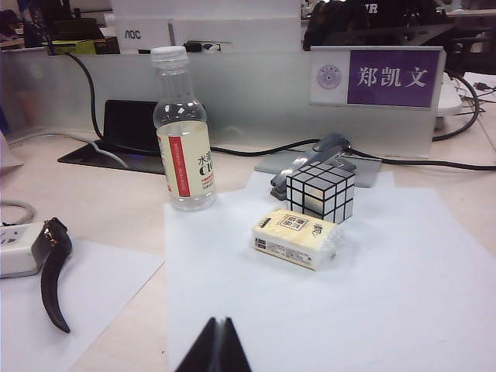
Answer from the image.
### What lateral offset do the fingertips have to make up to be aligned with the yellow pack? Roughly is fine. Reply in plain English.
Lining my fingers up with the yellow pack takes a sideways move of 2 inches to the right.

### Does the power strip appear on the left or right relative to the tool tip? Reply in plain English.
To bring the tool in line with the power strip, nudge it left.

### From the tips of the fingers, how far forward along the approach axis is the power strip? Roughly is fine. Reply in plain English.
The approach-axis offset between the TCP and the power strip is 8 inches.

### What's the approach distance from the fingertips to the yellow pack? Roughly is fine. Reply in plain English.
The yellow pack lies ahead of the gripper tips, along the gripper axis, by 8 inches.

